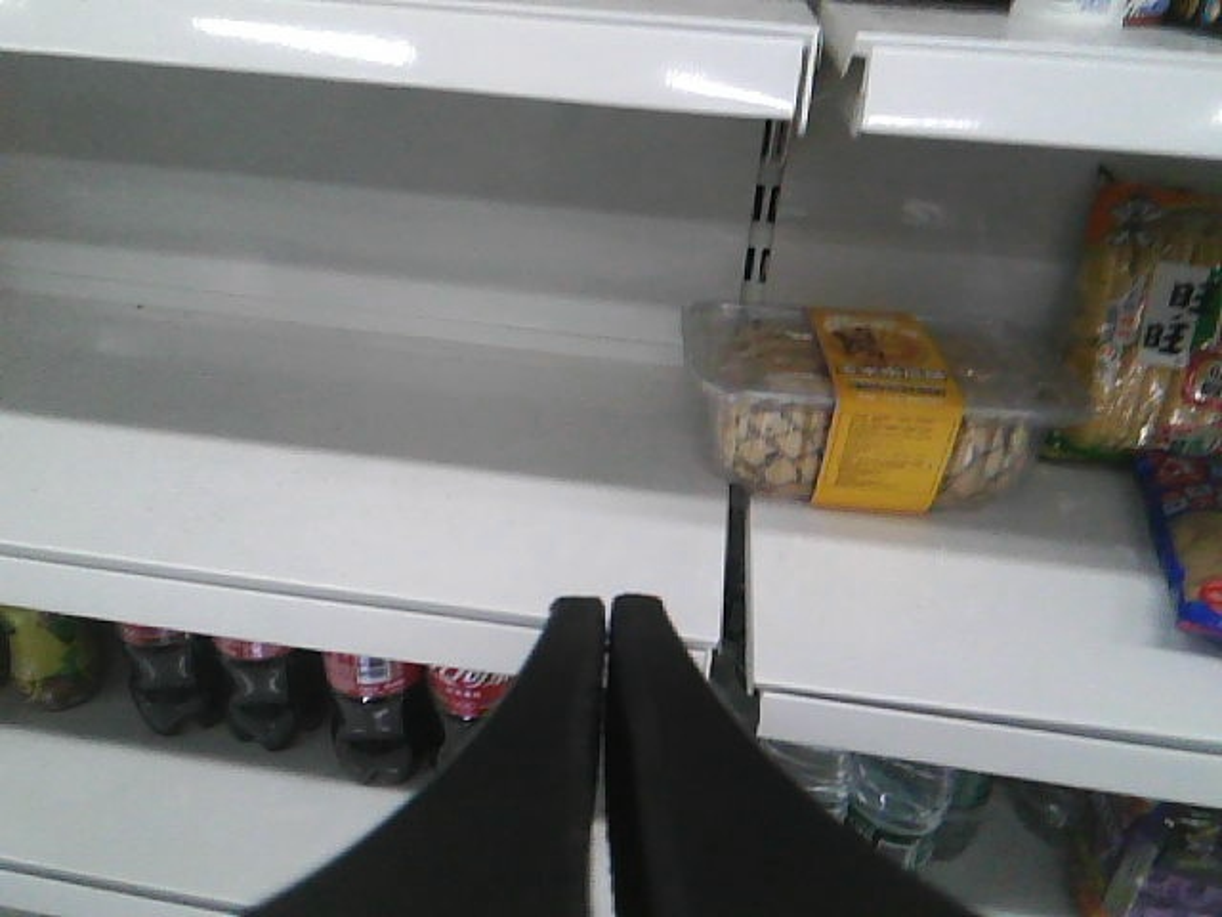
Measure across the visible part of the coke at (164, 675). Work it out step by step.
Actual size: about 7.2 cm
Edges: (129, 682), (218, 666)
Apparent size = sqrt((218 - 129)^2 + (682 - 666)^2) = 90 px
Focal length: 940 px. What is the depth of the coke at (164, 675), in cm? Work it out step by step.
Depth = focal length * actual size / apparent size = 940 * 7.2 / 90 = 75.2 cm
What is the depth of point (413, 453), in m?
0.64
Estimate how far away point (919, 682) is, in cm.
46.8
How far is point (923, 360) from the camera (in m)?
0.59
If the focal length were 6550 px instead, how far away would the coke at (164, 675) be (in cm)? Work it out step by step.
Depth = focal length * actual size / apparent size = 6550 * 7.2 / 90 = 524.0 cm
